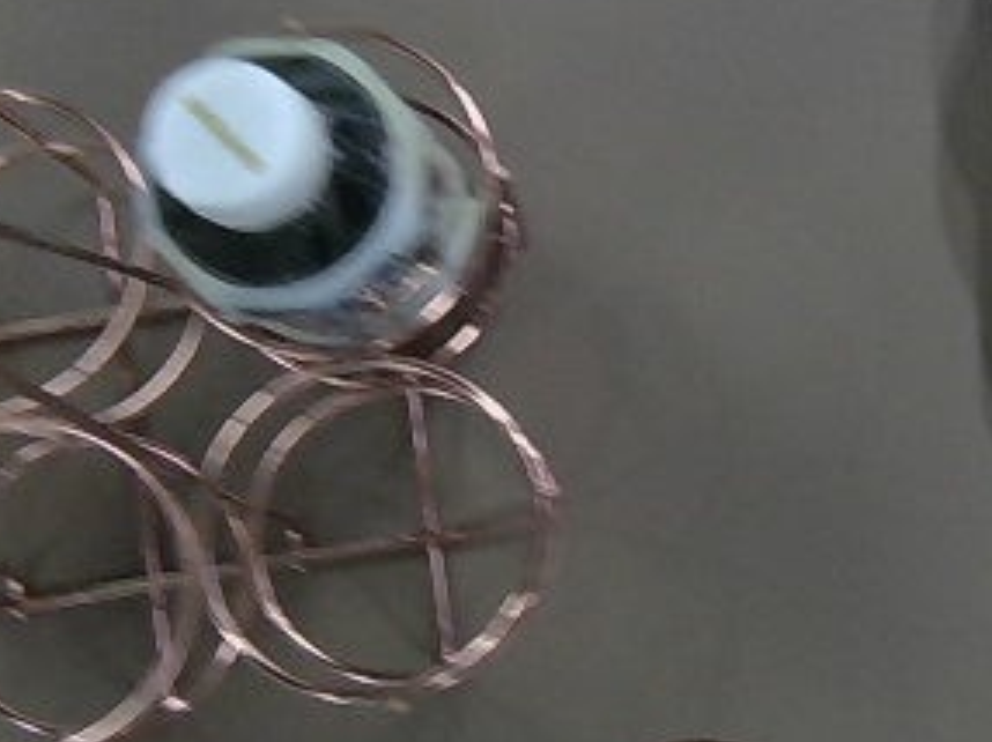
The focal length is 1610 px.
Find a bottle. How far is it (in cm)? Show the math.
Location: (306, 202)
Edge pixels: (198, 295), (403, 103)
Size in pixels = √((403 − 198)² + (295 − 103)²) = 281 px
Actual size ≈ 5.9 cm
Distance = focal length × actual size / size in pixels = 1610 × 5.9 / 281 = 33.8 cm
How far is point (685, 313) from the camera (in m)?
0.514
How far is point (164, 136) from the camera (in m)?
0.298
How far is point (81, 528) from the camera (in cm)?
50.3
